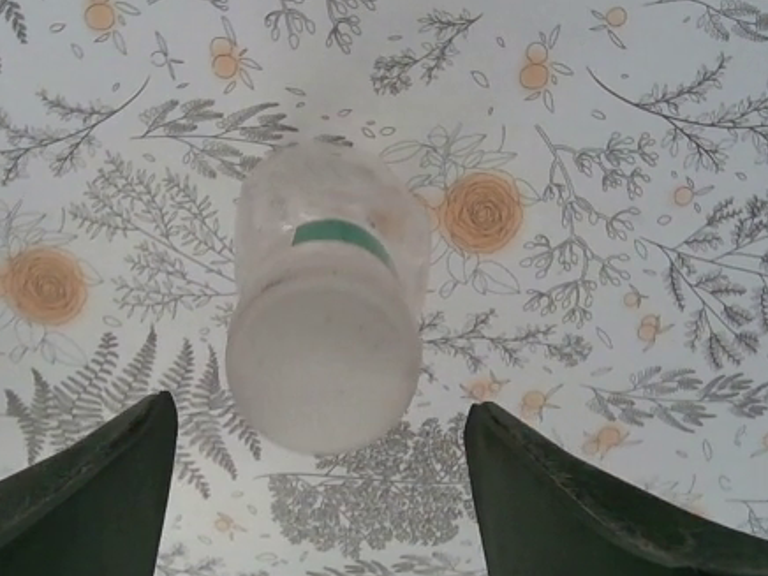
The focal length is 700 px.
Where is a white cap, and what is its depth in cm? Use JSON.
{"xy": [326, 346], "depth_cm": 13.4}
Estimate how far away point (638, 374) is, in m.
0.359
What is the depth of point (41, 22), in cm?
30.3
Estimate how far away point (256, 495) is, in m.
0.380
